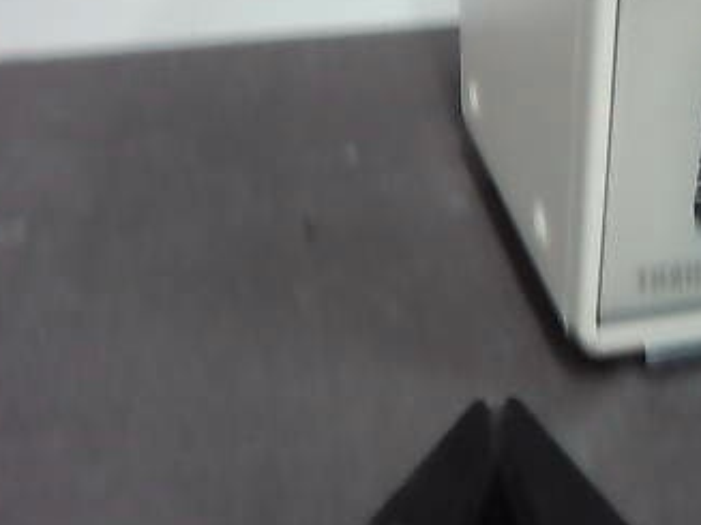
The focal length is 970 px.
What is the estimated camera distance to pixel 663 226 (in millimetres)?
324

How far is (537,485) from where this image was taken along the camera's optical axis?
95mm

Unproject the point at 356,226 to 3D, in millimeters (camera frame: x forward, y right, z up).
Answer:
(492, 3, 18)

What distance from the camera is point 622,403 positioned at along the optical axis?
0.364 metres

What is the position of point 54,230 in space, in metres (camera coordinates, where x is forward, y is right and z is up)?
(0.510, -0.144, 0.017)

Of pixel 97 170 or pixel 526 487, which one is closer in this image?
pixel 526 487

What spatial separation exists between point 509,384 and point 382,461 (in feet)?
0.200

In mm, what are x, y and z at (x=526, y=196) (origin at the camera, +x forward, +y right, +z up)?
(391, 71, 27)

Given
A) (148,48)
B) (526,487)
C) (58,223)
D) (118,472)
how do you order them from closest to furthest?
(526,487), (118,472), (58,223), (148,48)

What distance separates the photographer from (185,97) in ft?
2.089

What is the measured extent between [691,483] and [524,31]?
0.175 m

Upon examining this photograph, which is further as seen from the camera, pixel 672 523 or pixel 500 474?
pixel 672 523

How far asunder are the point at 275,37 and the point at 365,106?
0.137 meters

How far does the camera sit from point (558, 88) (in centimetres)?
32.1

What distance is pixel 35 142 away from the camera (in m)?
0.596

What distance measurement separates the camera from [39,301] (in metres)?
0.460

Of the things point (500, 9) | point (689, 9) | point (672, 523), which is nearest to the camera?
point (689, 9)

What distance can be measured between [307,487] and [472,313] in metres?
0.113

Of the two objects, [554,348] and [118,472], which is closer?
[118,472]

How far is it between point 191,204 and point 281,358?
0.472ft

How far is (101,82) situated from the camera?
2.185ft

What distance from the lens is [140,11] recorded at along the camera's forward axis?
2.279 ft

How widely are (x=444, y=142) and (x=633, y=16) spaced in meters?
0.286
